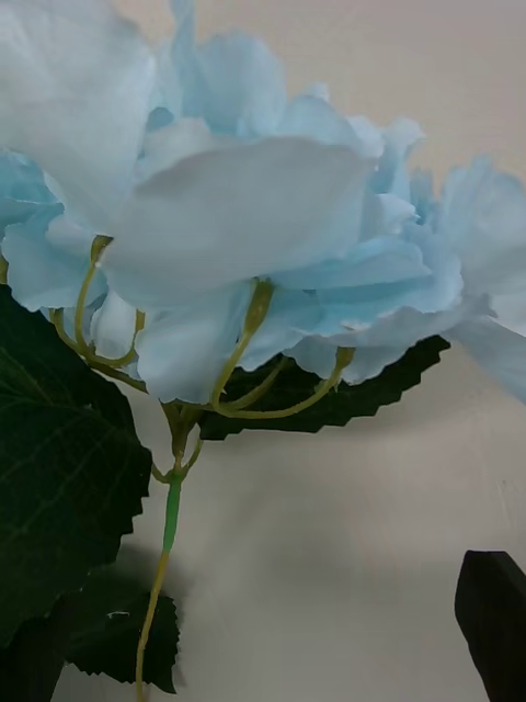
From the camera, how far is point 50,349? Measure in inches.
3.8 in.

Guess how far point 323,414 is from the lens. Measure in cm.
10.4 cm.

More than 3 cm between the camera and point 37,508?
Yep.

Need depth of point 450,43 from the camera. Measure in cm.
13.6 cm.

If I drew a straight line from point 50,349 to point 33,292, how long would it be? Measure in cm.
1.3 cm.

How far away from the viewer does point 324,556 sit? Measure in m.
0.169 m.

